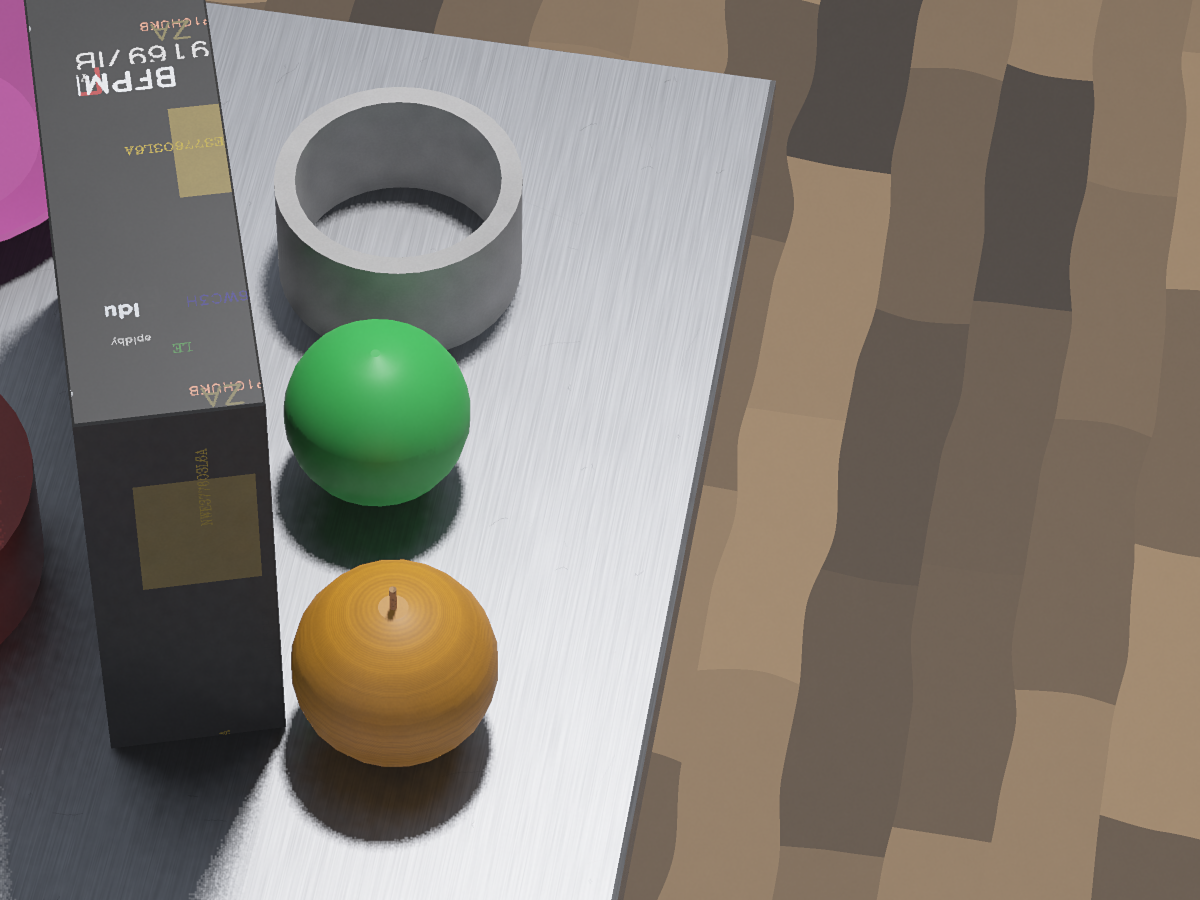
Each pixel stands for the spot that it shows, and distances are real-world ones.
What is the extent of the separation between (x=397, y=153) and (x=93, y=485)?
30.2 cm

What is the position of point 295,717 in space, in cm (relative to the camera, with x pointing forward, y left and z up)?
(150.4, 10.6, -9.3)

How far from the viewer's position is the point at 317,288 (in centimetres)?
158.8

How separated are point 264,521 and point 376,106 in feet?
0.854

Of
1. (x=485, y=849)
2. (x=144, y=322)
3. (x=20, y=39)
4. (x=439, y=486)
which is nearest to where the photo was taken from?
(x=144, y=322)

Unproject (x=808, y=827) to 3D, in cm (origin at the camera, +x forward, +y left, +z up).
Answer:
(220.6, -10.6, -19.2)

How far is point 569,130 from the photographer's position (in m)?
1.674

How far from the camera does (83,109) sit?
1.433 metres

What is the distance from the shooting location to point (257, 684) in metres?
1.477

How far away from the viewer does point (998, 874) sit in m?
2.191

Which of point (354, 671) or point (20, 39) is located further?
point (20, 39)

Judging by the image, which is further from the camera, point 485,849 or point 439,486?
point 439,486

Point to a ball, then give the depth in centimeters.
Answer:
(377, 412), 151.1 centimeters

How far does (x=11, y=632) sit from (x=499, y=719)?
0.175 metres

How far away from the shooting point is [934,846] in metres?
2.201

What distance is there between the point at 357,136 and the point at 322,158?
16 mm

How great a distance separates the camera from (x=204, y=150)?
4.668 ft

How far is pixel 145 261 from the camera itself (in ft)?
4.571
